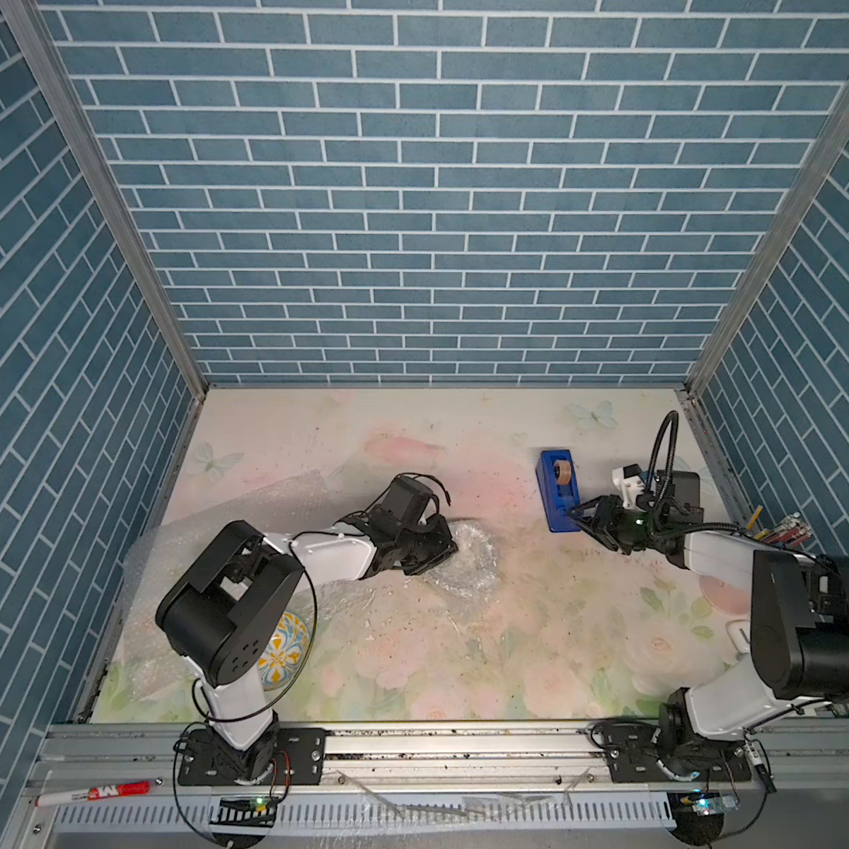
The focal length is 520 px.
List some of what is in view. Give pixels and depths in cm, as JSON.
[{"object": "clear bubble wrap sheet", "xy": [147, 676], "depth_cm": 82.4}]
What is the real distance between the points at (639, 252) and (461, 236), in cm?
34.7
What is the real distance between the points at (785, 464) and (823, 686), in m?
0.626
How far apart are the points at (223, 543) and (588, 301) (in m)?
0.882
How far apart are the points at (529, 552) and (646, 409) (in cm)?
48.9
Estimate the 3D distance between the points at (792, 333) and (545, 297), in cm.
45.0
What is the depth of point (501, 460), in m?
1.102
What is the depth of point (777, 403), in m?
0.990
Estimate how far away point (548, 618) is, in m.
0.886
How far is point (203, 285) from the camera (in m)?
1.060
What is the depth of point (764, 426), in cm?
102.8
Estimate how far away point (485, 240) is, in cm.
98.4
